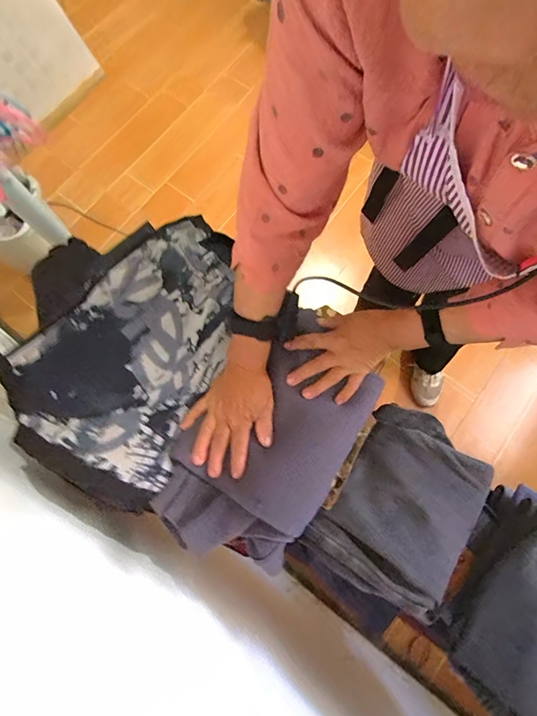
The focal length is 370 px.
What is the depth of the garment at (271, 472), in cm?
51.6
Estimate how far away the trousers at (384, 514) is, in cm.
53.4
